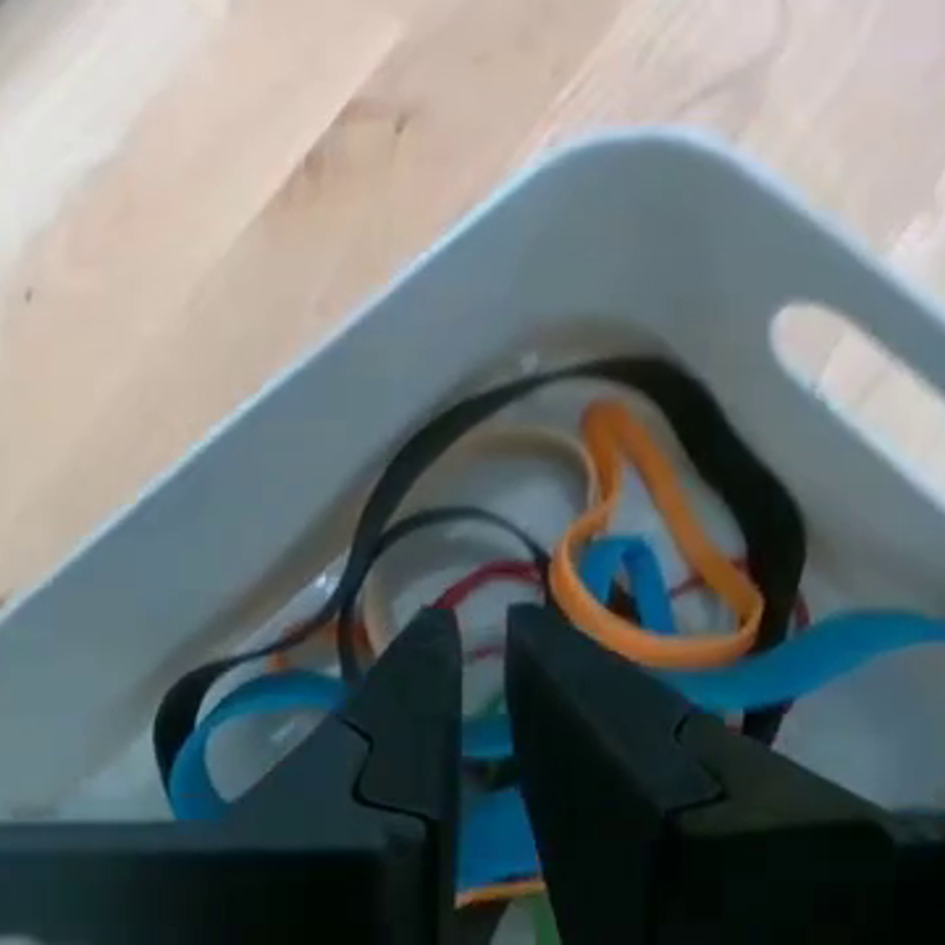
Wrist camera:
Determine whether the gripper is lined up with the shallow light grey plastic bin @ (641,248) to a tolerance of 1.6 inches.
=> No.
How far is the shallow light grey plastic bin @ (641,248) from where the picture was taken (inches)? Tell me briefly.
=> Looks like 5.8 inches.
